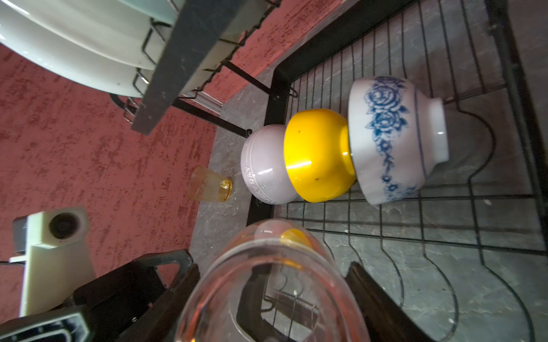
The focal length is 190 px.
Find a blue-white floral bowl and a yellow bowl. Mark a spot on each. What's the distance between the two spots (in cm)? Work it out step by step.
Blue-white floral bowl: at (396, 120), depth ≈ 13.7 cm
Yellow bowl: at (316, 146), depth ≈ 19.4 cm
Difference across the image ≈ 4.5 cm
Depth difference = 19.4 - 13.7 = 5.7 cm
Total distance = √(difference across the image² + depth difference²) = √(4.5² + 5.7²) = 7.3 cm
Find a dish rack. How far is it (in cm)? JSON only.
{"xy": [449, 247], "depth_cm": 17.6}
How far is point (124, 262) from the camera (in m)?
0.554
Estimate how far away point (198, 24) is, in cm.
8.2
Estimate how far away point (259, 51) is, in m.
0.560
